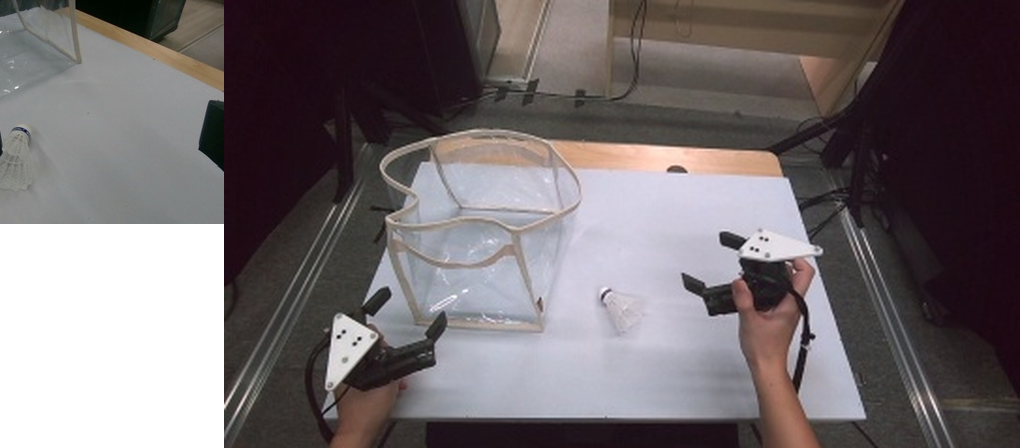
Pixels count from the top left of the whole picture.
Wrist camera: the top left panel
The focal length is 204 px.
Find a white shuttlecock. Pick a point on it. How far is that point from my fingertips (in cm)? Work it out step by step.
Where the fingertips would meet: pixel (101, 123), depth ~ 11.2 cm
White shuttlecock: pixel (11, 160), depth ~ 24.8 cm
Forward = object depth - fingertip depth = 24.8 - 11.2 = 13.6 cm
Right of the fingertips ~ -9.9 cm
Down from the fingertips ~ 5.4 cm
Straight-line distance = sqrt(forward**2 + right**2 + down**2) = sqrt(13.6**2 + (-9.9)**2 + 5.4**2) = 17.7 cm
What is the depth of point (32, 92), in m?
0.337
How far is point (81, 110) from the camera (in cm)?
31.1
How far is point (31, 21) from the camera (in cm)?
52.0
